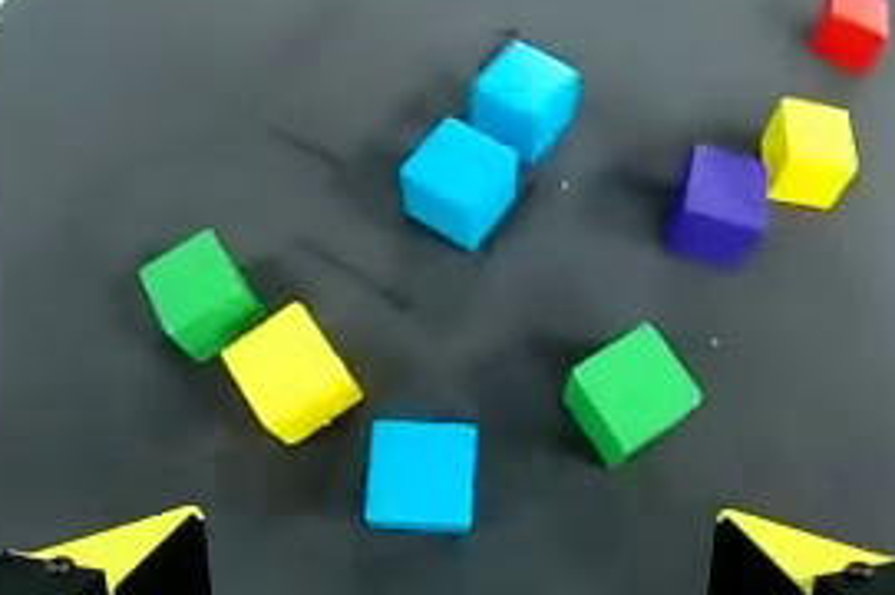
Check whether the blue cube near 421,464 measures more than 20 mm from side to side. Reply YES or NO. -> YES
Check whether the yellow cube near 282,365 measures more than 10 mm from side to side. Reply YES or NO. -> YES
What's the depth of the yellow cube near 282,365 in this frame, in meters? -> 0.208 m
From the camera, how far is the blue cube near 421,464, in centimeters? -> 19.3 cm
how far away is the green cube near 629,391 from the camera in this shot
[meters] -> 0.200 m
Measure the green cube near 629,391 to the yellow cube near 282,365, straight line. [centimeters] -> 10.5 cm
